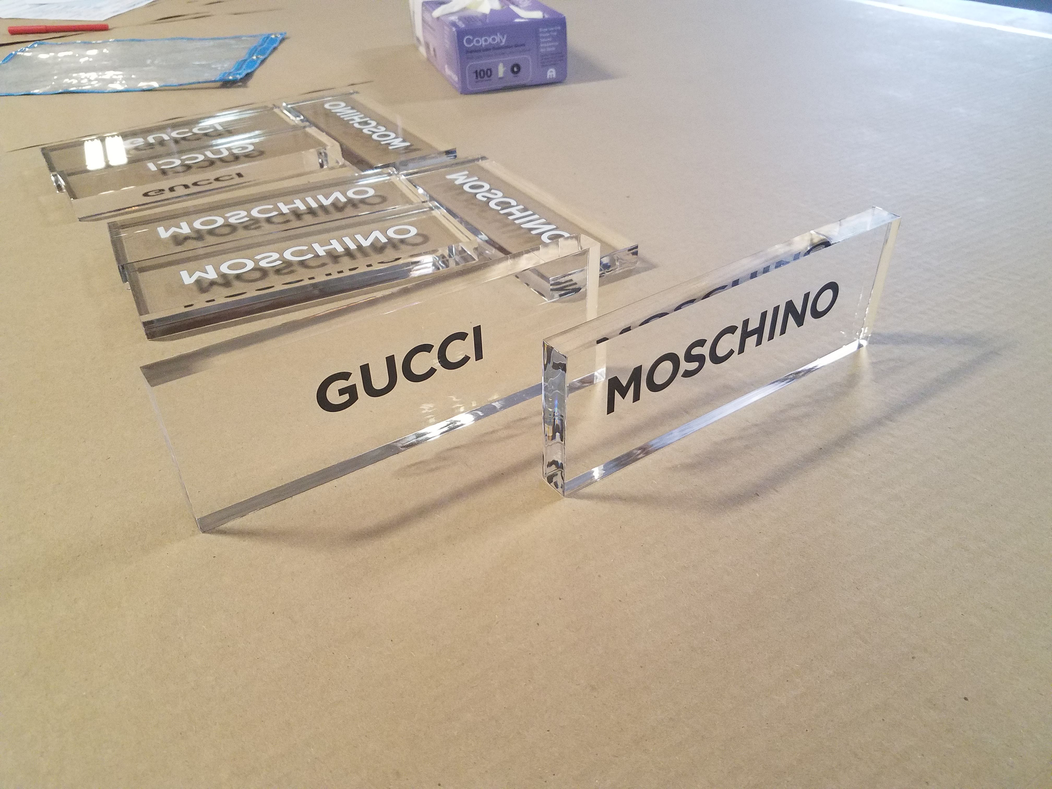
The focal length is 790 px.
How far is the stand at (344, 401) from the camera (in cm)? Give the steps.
Endpoints: (171, 451), (596, 296)
Real size ≈ 20.5 cm
Size in the image = √((596 - 171)² + (451 - 296)²) = 452 px
Distance = focal length × real size / size in the image = 790 × 20.5 / 452 = 35.8 cm
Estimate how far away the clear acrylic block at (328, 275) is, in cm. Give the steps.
Endpoints: (137, 308), (465, 229)
Real size ≈ 22.1 cm
Size in the image = √((465 - 137)² + (308 - 229)²) = 337 px
Distance = focal length × real size / size in the image = 790 × 22.1 / 337 = 51.8 cm
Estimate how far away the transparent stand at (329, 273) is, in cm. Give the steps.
Endpoints: (135, 304), (466, 231)
Real size ≈ 22.2 cm
Size in the image = √((466 - 135)² + (304 - 231)²) = 339 px
Distance = focal length × real size / size in the image = 790 × 22.2 / 339 = 51.7 cm
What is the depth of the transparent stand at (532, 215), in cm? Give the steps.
Endpoints: (427, 168), (619, 278)
Real size ≈ 16.2 cm
Size in the image = √((619 - 427)² + (278 - 168)²) = 221 px
Distance = focal length × real size / size in the image = 790 × 16.2 / 221 = 57.9 cm
